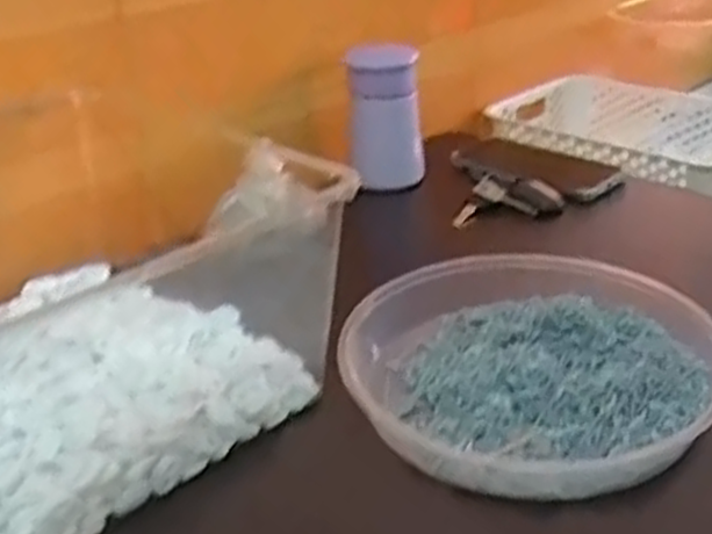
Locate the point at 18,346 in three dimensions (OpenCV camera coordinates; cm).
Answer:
(-20.8, 5.0, 59.1)

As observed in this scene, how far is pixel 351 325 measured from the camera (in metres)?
0.553

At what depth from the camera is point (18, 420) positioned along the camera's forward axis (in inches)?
20.12

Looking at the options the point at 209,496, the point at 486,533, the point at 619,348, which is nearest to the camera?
the point at 486,533

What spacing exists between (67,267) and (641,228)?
49.0 cm

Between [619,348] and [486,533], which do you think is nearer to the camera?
[486,533]

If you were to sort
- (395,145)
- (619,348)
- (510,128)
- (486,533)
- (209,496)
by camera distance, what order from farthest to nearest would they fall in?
1. (510,128)
2. (395,145)
3. (619,348)
4. (209,496)
5. (486,533)

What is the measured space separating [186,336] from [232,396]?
0.088 meters

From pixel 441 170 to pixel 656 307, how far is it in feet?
1.161

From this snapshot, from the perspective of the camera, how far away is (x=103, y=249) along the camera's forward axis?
28.68 inches

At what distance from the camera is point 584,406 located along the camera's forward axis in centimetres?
53.0

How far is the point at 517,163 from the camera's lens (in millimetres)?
935

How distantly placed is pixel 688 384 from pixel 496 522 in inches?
6.15

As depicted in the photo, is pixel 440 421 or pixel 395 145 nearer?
pixel 440 421

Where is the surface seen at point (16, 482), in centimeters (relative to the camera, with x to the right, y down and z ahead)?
(-16.7, 10.7, 47.3)

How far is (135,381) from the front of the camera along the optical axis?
1.721ft

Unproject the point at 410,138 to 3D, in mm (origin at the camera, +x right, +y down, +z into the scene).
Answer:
(53, -122, 872)

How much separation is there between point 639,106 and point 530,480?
2.611 feet

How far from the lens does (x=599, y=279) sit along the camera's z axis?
63.4cm

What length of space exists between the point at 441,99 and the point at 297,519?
812mm

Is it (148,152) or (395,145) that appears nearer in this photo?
(148,152)

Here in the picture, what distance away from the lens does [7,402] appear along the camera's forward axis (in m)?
0.529

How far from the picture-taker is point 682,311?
1.930ft
